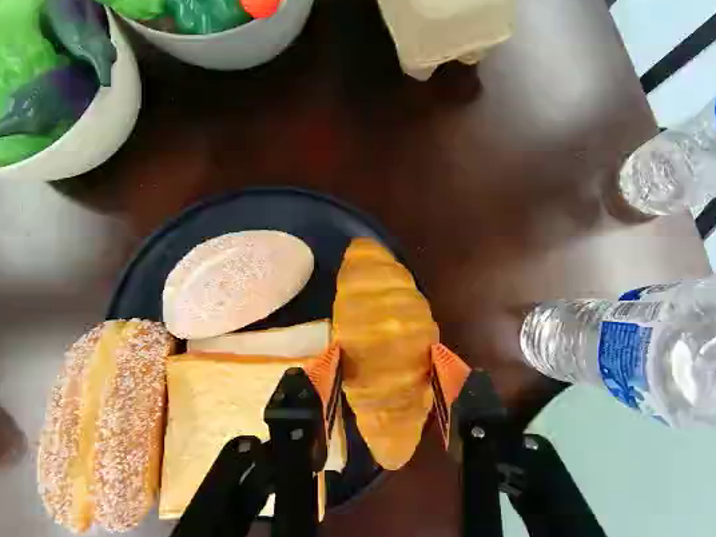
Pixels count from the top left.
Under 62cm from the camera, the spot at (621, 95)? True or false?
True
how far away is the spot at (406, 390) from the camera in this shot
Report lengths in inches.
Approximately 6.3in
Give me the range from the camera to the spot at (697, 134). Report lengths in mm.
Approximately 186mm
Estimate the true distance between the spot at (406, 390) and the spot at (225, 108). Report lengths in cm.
Approximately 27.9cm
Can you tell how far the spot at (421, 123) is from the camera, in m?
Approximately 0.282m
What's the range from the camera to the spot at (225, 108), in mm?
Approximately 295mm
